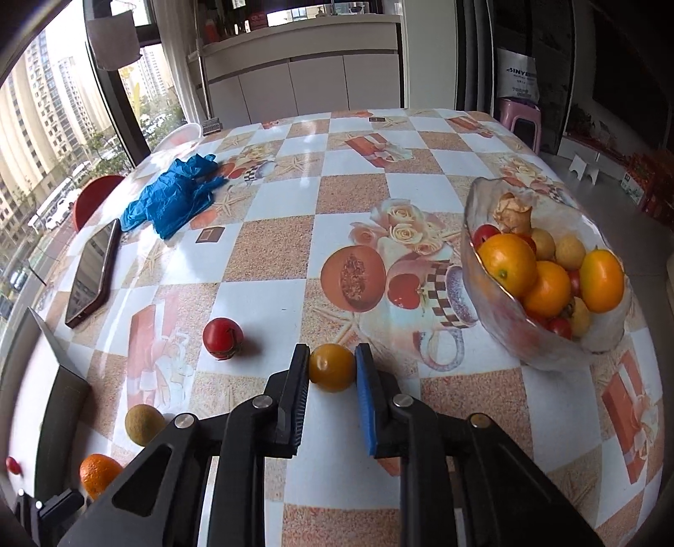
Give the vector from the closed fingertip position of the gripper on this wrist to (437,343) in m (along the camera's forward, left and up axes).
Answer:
(0.001, -0.057, 0.006)

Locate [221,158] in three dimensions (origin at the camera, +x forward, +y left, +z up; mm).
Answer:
(323, 161, 190)

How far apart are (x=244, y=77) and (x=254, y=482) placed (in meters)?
1.592

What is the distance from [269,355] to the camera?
5.45 inches

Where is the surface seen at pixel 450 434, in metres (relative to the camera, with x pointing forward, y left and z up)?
(0.065, -0.037, -0.046)

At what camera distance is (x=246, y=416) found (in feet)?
0.228

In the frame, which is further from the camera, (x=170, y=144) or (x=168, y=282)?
(x=170, y=144)

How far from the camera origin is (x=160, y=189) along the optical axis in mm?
230

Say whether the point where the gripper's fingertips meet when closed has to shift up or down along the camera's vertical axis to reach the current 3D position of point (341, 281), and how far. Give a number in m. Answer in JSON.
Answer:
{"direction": "up", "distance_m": 0.040}

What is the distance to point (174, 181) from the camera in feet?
0.752

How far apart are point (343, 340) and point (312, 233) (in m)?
0.090

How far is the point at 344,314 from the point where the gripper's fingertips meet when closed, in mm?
30

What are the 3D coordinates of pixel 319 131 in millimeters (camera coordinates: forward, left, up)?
(331, 17, 230)

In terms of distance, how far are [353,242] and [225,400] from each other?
0.133m

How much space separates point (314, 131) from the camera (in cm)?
33.3

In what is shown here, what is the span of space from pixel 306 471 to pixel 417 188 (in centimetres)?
23.1

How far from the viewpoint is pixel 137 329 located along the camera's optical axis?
0.159 m

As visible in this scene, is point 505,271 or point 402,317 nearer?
point 505,271

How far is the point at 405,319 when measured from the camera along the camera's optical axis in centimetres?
14.2

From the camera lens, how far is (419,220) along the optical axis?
0.189 meters

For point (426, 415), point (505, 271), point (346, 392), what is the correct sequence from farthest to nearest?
point (346, 392) > point (505, 271) > point (426, 415)

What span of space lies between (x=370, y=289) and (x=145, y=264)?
21.0cm

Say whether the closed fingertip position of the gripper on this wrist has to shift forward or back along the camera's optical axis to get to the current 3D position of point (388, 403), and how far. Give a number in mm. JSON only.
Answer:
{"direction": "back", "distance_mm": 50}

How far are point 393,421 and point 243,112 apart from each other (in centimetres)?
161.9

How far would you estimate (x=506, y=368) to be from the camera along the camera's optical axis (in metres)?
0.115

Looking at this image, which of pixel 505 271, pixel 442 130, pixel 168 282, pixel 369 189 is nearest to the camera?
pixel 505 271

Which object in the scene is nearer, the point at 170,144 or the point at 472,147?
the point at 472,147
